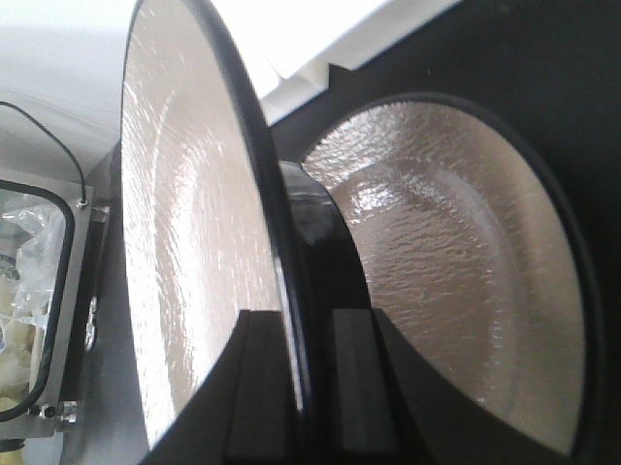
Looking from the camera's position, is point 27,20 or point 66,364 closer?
point 27,20

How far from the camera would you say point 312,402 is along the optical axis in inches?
3.28

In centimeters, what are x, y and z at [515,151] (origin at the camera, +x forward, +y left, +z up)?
(18.2, -7.7, 2.5)

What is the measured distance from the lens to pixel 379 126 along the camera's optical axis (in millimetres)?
246

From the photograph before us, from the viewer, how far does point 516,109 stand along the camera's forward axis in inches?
10.01

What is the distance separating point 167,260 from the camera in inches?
9.47

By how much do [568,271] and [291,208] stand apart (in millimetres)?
124

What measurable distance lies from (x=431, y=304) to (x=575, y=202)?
81mm

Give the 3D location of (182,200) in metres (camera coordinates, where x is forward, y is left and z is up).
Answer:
(0.219, 0.058, 0.008)

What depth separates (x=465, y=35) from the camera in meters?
0.295

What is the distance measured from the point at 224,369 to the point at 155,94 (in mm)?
141

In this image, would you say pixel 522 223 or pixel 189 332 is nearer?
pixel 522 223

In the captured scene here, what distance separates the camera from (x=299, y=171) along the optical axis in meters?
0.156

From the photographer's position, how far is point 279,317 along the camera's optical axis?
99mm

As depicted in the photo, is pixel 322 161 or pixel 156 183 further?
pixel 322 161

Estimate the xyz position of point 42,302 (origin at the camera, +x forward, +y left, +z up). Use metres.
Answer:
(0.835, 0.460, -0.146)

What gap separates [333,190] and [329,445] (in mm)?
202

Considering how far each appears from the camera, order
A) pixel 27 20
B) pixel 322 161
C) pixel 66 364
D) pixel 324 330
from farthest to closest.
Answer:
pixel 66 364 > pixel 27 20 > pixel 322 161 > pixel 324 330

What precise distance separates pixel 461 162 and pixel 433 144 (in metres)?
0.018

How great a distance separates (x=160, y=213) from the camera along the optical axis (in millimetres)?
235

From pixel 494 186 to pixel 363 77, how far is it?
203mm

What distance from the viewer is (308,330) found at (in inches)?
3.59

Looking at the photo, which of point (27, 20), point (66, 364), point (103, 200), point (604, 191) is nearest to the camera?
point (604, 191)
